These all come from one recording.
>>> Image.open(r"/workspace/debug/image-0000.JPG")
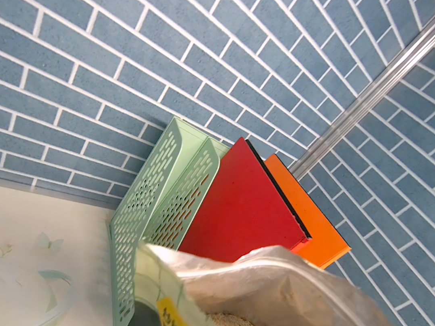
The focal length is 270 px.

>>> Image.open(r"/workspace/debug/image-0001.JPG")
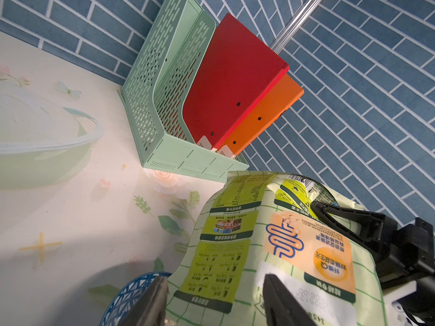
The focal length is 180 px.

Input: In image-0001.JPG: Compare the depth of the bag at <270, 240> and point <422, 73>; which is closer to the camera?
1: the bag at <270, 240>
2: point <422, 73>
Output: 1: the bag at <270, 240>
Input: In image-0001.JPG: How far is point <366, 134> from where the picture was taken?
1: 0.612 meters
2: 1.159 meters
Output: 1: 0.612 meters
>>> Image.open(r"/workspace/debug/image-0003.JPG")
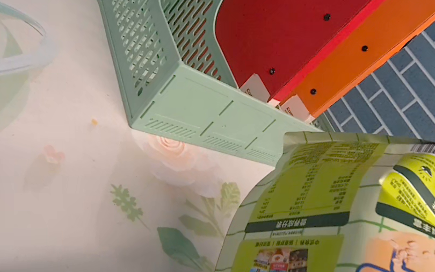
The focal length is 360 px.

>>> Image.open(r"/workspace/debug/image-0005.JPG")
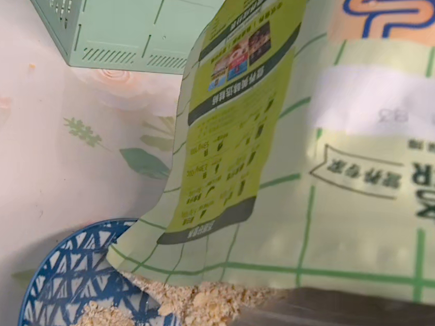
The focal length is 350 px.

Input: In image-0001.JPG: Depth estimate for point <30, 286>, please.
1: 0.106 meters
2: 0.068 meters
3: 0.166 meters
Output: 3: 0.166 meters
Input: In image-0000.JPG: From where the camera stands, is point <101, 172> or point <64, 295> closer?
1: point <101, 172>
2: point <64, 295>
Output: 2: point <64, 295>
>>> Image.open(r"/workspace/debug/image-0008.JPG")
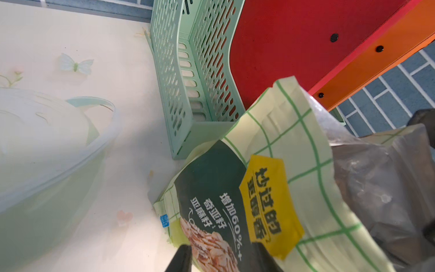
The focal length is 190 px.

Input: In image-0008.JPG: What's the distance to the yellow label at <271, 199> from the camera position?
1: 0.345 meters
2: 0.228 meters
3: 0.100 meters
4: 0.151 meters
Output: 3: 0.100 meters
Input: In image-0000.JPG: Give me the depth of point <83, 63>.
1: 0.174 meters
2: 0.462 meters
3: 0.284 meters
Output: 2: 0.462 meters
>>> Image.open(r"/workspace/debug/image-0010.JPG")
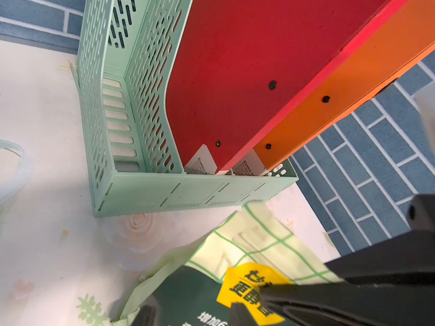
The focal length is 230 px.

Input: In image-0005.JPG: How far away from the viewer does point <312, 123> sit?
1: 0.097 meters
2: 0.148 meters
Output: 1: 0.097 meters
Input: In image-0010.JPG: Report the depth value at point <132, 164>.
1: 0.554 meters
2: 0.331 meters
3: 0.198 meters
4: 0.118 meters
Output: 2: 0.331 meters
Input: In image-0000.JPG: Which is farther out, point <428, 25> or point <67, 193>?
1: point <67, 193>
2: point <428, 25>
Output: 2: point <428, 25>
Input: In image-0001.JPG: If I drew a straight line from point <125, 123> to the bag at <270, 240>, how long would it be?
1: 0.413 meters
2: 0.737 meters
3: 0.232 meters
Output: 1: 0.413 meters
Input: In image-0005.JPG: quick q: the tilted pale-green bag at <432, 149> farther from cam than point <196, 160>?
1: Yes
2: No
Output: 2: No
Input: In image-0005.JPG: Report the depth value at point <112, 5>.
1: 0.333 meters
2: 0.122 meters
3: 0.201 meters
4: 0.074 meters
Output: 1: 0.333 meters
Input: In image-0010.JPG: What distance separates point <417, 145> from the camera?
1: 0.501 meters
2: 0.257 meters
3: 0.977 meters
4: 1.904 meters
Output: 1: 0.501 meters
